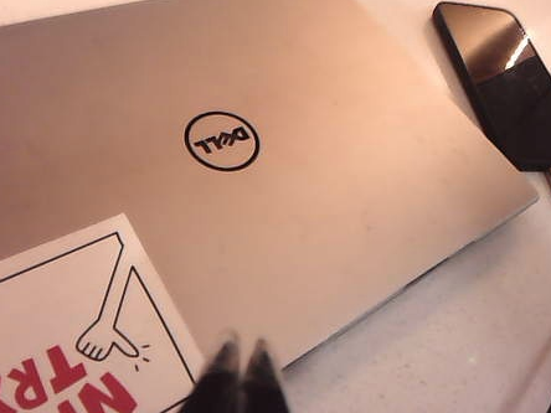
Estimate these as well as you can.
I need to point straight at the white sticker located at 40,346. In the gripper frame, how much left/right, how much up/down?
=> Go 8.8 centimeters to the left and 9.3 centimeters down.
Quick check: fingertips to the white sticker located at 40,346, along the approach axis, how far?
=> 8.2 centimeters from the fingertips.
